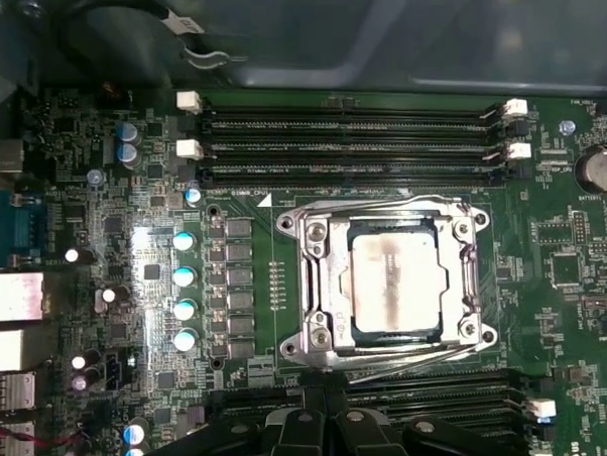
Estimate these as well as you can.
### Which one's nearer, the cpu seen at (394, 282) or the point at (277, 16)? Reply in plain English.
The nearer to the camera, of the cpu seen at (394, 282) and the point at (277, 16), is the point at (277, 16).

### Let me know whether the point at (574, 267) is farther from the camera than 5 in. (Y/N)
Y.

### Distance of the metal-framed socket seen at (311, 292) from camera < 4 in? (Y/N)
N.

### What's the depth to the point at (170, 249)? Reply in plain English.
As far as I can tell, the point at (170, 249) is 6.9 in from the camera.

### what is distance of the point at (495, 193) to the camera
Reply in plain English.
The distance from the camera to the point at (495, 193) comes out to 7.9 in.

